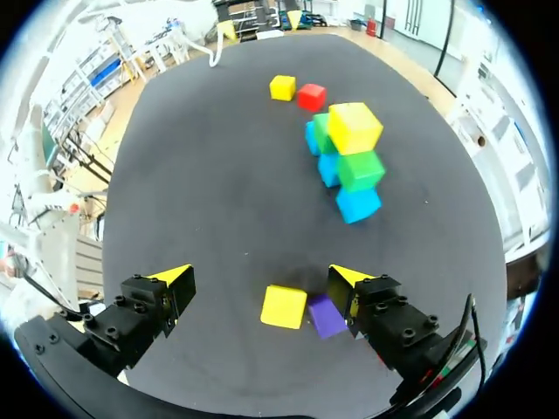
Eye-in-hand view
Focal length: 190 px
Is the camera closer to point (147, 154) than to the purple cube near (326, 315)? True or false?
False.
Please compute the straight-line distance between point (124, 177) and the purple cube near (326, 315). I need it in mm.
336 mm.
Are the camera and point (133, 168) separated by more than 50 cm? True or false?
False.
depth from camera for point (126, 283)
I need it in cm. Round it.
6 cm.
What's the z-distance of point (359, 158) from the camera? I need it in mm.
132 mm.
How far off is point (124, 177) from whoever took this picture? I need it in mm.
241 mm.
